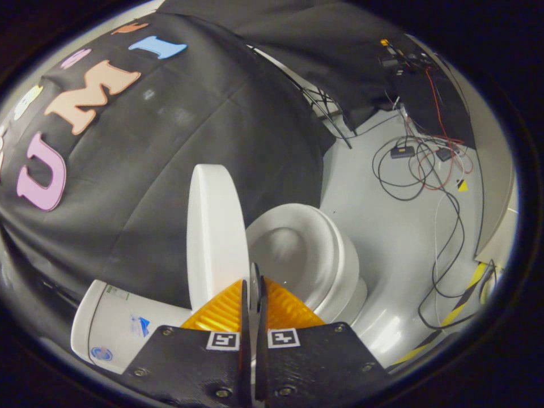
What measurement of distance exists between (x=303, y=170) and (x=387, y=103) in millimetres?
824

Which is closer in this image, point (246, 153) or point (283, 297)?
point (283, 297)

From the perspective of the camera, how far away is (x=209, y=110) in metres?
0.61

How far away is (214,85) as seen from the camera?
58.9 centimetres

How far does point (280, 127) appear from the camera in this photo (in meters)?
0.78

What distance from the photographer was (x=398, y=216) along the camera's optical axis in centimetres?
60.4

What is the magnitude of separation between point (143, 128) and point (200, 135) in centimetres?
22.9

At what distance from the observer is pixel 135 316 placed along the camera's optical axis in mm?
268

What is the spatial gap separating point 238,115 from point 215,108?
0.336 feet

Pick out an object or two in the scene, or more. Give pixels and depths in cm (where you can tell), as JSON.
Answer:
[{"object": "tank", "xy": [117, 329]}, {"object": "white toilet lid", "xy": [216, 237], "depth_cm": 13.8}, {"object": "grey floor", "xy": [394, 237], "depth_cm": 57.1}, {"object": "yellow-and-black striped tape", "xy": [462, 300]}]

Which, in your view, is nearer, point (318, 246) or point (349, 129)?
point (318, 246)

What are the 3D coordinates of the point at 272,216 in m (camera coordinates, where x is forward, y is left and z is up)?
(0.398, -0.001, -0.031)

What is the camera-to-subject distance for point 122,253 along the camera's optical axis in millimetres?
533

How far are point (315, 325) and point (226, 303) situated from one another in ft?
0.19

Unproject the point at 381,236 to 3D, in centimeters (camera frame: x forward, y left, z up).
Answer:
(61.8, -42.6, -13.4)

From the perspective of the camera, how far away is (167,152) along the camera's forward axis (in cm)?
56.7

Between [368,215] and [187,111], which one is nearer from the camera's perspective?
[187,111]

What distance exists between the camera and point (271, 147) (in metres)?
0.77
